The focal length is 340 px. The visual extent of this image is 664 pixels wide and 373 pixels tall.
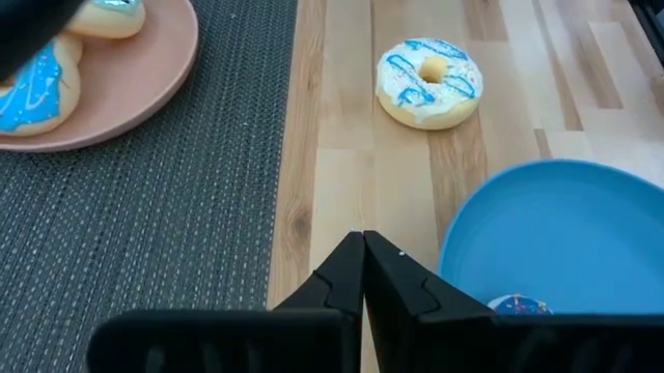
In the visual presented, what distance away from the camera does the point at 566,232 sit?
0.746 feet

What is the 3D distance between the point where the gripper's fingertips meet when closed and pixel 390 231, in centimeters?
12.4

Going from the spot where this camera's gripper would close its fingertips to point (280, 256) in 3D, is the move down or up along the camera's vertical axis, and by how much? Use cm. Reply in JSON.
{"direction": "down", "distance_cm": 2.4}

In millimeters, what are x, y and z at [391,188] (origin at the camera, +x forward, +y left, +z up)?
(244, -41, 2)

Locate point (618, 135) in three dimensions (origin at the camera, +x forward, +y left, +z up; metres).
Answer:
(0.275, -0.235, 0.046)

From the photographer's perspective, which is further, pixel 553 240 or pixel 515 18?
pixel 515 18

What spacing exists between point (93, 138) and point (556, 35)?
0.408 metres

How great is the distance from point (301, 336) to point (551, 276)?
0.767ft

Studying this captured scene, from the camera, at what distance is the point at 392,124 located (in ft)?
0.882

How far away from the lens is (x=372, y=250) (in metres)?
0.089

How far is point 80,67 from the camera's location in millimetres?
274

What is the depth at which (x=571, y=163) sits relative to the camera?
22.4 cm

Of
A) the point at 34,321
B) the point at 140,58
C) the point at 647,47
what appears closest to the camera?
the point at 34,321

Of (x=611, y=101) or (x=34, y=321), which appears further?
(x=611, y=101)

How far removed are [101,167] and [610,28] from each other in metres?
0.476

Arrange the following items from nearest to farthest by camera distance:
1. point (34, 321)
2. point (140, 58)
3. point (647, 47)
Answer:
point (34, 321), point (140, 58), point (647, 47)

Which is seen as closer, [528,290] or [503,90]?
[528,290]

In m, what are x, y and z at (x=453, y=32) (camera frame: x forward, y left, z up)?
(0.319, -0.114, 0.151)

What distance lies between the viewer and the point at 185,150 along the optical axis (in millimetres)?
250

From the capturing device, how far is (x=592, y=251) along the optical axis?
0.223 metres

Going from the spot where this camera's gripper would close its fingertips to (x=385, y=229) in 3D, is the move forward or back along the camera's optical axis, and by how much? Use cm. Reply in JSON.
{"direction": "forward", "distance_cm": 12.1}

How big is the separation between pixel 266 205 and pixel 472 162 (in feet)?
0.520

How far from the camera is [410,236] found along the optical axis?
0.229m

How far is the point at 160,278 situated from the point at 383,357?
179mm

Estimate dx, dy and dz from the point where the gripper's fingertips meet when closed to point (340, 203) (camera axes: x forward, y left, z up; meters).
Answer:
(0.128, 0.006, 0.010)

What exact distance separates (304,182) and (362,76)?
0.114m

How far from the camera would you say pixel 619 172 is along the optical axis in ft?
0.727
